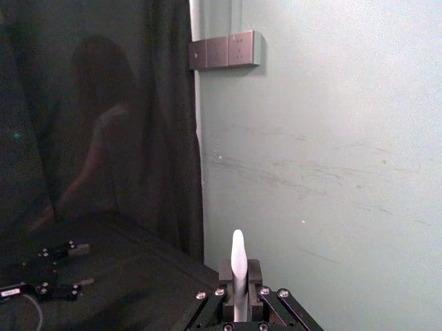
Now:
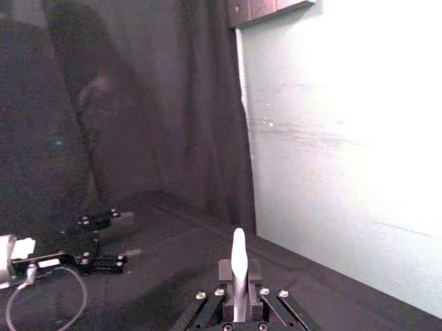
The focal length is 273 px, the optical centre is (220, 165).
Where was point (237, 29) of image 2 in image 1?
[196, 72]
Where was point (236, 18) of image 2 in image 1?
[195, 63]
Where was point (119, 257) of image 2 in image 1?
[75, 286]
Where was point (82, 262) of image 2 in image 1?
[42, 291]
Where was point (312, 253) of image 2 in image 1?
hidden
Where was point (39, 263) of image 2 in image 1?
[2, 293]
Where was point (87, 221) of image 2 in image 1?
[47, 253]
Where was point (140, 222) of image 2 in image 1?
[94, 244]
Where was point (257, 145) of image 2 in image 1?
[208, 174]
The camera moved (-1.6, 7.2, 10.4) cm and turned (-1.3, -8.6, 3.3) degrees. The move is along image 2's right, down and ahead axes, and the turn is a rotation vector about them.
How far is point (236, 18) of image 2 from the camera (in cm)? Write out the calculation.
Match in image 1: (195, 63)
Lens distortion: small
With the camera's turn undone = (195, 63) rotated by (1.3, 8.6, -3.3) degrees = (230, 57)
Disparity in y = 57 − 18 = 39 px
Pixels from centre = 57 − 165 = -108 px
Depth = (focal length × move down − pixels from centre × move ahead) ÷ disparity = (273 × 7.2 − (-108) × 10.4) ÷ 39 = (1965.6 − (-1123.2)) ÷ 39 = 3088.8 ÷ 39 = 79.2 cm
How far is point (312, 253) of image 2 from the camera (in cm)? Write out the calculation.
Match in image 1: hidden, so can't triangulate
Estimated depth ≈ 84.5 cm
